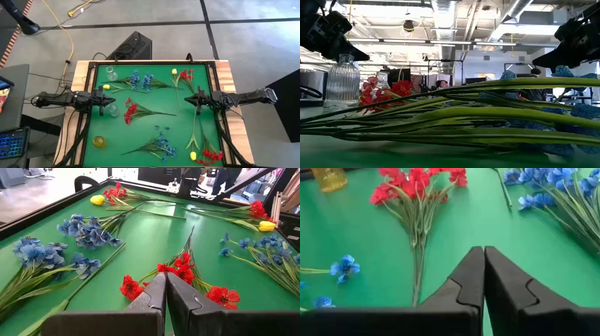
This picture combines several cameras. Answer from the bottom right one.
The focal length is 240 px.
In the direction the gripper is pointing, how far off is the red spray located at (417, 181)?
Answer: 0.312 metres
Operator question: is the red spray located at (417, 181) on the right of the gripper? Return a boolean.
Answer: false
